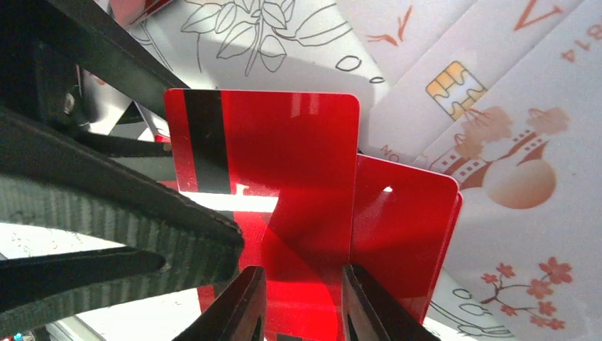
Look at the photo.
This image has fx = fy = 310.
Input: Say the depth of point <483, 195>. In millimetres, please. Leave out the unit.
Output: 71
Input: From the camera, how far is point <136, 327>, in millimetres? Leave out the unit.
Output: 210
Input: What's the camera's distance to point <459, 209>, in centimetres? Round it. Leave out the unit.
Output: 7
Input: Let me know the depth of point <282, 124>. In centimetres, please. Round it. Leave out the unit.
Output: 8
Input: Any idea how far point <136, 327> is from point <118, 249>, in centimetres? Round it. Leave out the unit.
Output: 18
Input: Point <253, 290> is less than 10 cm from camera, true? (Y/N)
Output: Y
